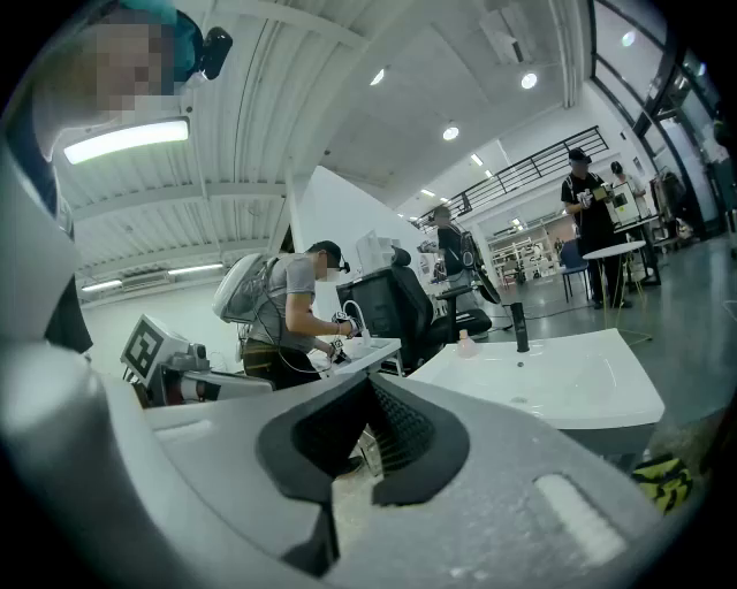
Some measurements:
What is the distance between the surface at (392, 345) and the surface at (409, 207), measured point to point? 7.37 m
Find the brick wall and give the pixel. I can't answer that: there isn't a brick wall in the photo.
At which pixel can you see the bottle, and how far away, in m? (465, 337), 0.63 m
